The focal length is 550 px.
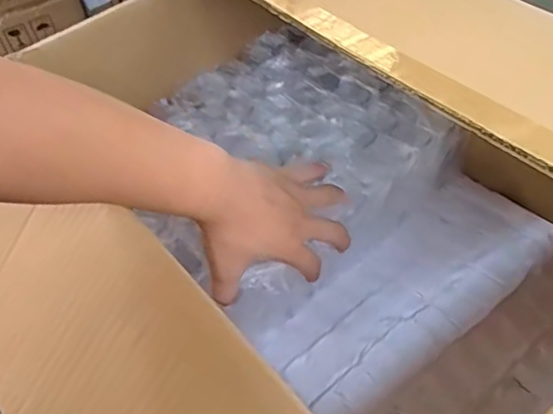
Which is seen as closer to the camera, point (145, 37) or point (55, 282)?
point (55, 282)

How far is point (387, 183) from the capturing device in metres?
0.519

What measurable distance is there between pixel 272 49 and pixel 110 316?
1.330 ft

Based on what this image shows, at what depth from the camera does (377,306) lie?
1.735 feet

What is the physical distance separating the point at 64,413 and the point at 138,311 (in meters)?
0.097

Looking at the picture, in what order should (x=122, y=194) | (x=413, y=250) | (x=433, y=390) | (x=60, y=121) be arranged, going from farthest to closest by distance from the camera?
(x=413, y=250) → (x=433, y=390) → (x=122, y=194) → (x=60, y=121)

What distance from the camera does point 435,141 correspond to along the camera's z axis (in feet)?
1.788

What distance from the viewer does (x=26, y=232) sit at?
1.364ft

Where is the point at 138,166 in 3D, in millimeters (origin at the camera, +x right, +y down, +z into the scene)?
(-85, -25, 342)

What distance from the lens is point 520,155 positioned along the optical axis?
316mm

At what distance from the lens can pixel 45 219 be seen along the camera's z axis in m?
0.406

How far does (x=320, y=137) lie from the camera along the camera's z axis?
559 millimetres

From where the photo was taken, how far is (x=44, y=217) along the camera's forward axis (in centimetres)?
41.0

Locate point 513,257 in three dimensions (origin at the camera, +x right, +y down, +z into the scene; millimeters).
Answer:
(233, 49, 542)

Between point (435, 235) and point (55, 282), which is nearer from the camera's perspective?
point (55, 282)

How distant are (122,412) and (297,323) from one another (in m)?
0.227

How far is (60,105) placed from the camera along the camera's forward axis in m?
0.289

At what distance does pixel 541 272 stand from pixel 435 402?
0.168 meters

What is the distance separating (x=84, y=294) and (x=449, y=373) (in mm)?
312

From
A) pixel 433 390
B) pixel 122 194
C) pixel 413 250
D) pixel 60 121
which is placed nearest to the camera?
pixel 60 121

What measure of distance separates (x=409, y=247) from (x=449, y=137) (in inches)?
4.71

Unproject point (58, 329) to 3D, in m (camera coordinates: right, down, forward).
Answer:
(-0.148, 0.083, 0.375)

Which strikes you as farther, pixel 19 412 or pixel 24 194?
pixel 19 412
